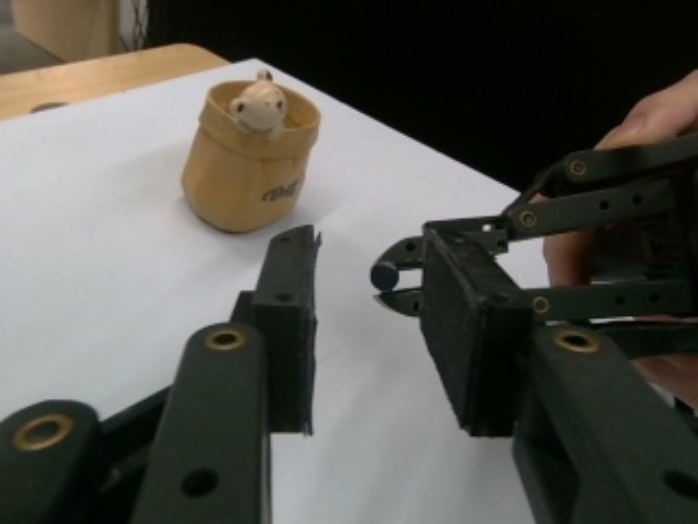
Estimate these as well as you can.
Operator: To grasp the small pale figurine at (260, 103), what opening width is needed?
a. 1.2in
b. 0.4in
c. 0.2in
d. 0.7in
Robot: a
